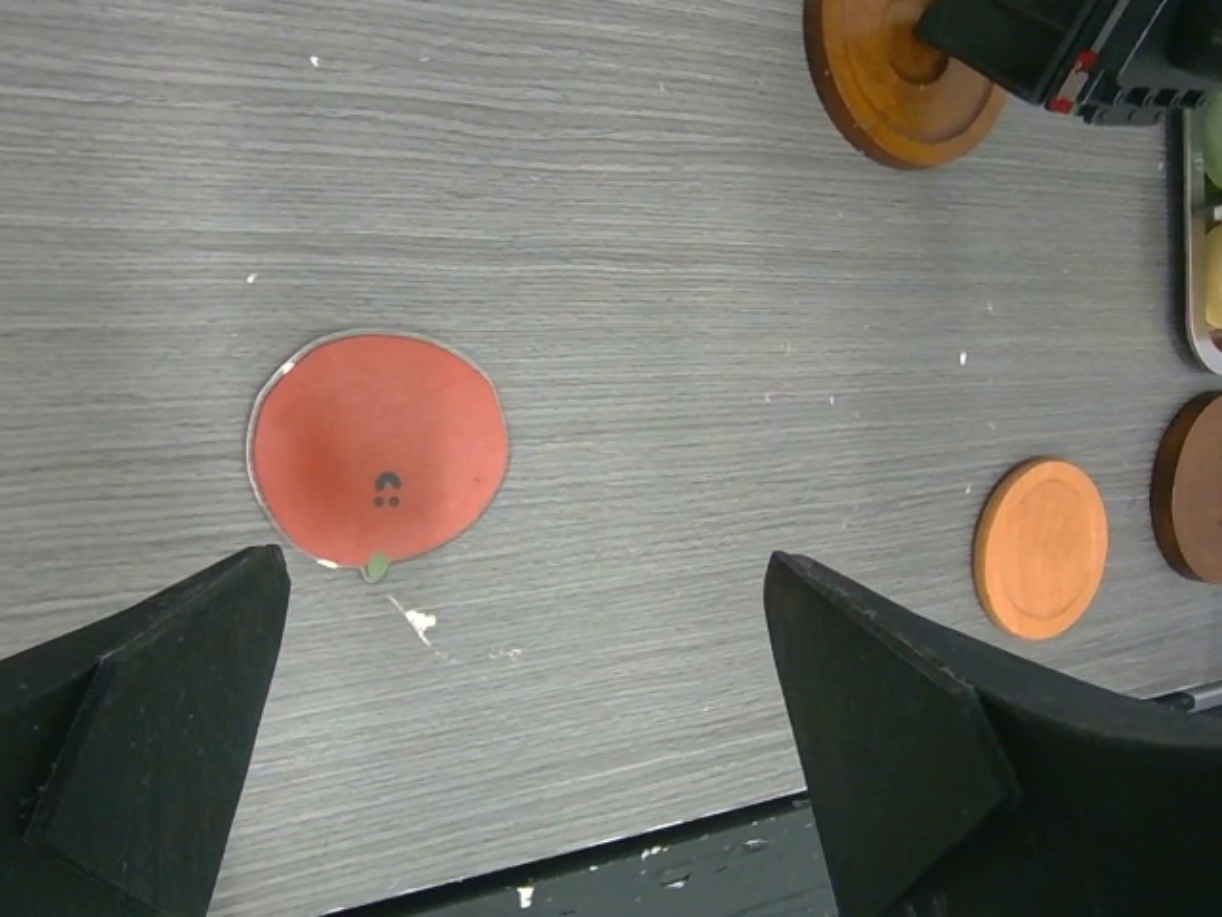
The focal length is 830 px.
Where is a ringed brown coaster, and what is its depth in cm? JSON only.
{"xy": [1221, 476], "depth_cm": 45.8}
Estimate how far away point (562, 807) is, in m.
0.317
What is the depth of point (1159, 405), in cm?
44.6
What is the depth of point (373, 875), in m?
0.290
